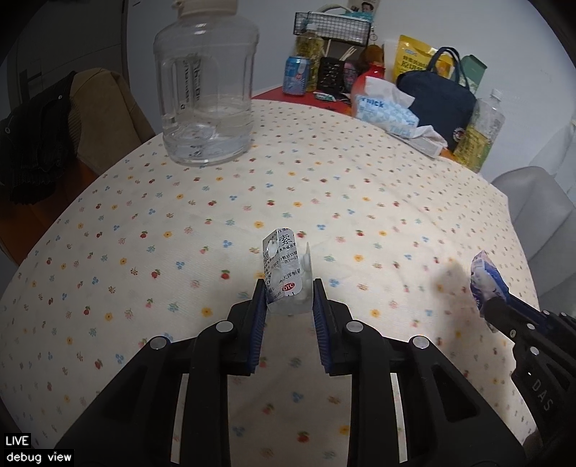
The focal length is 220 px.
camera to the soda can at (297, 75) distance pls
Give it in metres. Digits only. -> 0.473
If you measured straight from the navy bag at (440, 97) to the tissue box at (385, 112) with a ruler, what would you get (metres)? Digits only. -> 0.198
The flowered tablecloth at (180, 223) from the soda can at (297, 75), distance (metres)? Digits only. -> 0.505
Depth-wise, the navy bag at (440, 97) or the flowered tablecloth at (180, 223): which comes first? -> flowered tablecloth
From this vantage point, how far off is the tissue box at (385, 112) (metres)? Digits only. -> 0.380
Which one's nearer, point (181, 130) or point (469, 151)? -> point (181, 130)
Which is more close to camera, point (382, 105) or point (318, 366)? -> point (318, 366)
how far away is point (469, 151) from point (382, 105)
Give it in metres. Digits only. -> 0.253
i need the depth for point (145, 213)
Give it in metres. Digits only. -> 0.184
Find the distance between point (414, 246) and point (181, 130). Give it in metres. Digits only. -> 0.284
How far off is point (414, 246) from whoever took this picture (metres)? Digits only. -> 0.198
